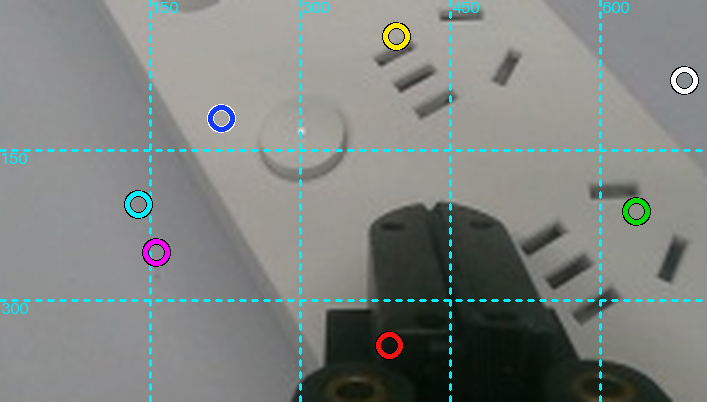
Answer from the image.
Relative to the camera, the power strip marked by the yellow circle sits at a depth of 14 cm.
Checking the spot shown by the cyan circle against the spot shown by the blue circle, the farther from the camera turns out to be the spot shown by the cyan circle.
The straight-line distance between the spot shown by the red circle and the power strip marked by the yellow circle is 8 cm.
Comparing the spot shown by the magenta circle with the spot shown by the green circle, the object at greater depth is the spot shown by the magenta circle.
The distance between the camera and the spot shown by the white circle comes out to 17 cm.
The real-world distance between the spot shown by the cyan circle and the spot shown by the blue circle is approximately 4 cm.
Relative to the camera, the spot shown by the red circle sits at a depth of 7 cm.
